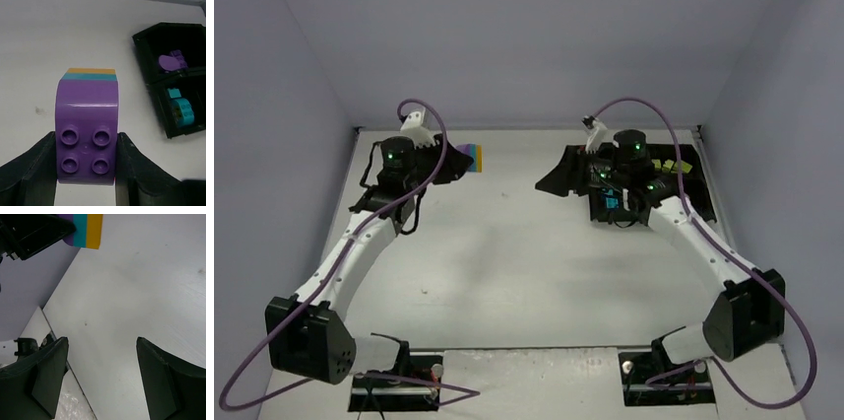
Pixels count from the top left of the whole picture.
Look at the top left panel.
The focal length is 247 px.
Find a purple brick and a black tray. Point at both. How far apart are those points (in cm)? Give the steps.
Purple brick: pixel (87, 138), depth ≈ 12.4 cm
Black tray: pixel (189, 72), depth ≈ 51.2 cm
Difference in the image plane ≈ 22.5 cm
Depth difference = 51.2 - 12.4 = 38.8 cm
Distance = sqrt(difference in the image plane^2 + depth difference^2) = sqrt(22.5^2 + 38.8^2) = 44.9 cm
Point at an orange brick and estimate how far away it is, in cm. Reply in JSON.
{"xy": [90, 71], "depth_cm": 14.4}
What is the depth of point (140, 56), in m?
0.548
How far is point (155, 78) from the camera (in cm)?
51.8
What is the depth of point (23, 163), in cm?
9.5
